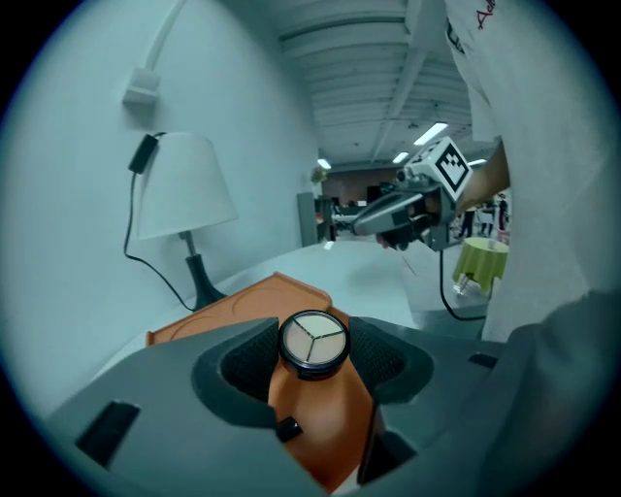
how far away is the round black compact from the camera in this shot
Report lengths in inches.
3.1

I'd like to know the distance between the surface at (417, 219) and the surface at (341, 260). Report lengths in inches.
13.5

